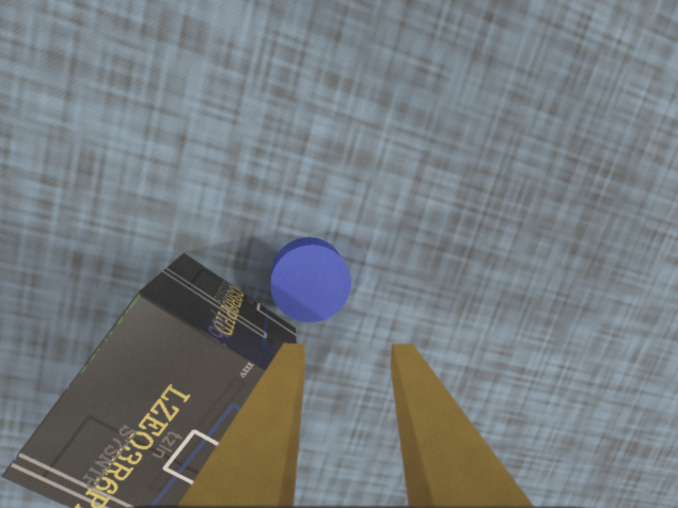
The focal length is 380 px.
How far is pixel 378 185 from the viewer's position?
23.8 centimetres

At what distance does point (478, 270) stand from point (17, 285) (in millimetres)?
282

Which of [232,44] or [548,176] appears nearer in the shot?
[232,44]

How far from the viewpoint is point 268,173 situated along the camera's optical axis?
0.746ft

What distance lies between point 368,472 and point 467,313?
0.138m

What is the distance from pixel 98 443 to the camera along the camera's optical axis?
16.8 cm

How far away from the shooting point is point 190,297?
18.5cm

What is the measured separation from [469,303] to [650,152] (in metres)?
0.158

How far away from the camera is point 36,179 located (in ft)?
0.692

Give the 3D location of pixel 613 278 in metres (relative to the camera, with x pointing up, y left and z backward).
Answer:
(-0.017, -0.197, -0.277)

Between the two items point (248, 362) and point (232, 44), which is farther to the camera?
point (232, 44)

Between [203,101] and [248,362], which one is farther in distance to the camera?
[203,101]

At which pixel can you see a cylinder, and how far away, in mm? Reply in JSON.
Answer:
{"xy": [310, 280], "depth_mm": 219}

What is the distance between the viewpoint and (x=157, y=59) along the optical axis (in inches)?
8.13

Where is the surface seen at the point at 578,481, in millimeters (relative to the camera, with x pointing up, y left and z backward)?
(-186, -195, -314)

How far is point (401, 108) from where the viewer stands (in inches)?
9.06

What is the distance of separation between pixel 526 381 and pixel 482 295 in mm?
81

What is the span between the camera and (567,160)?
0.252 meters

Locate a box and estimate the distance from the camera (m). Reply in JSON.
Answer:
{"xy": [153, 395], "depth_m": 0.167}
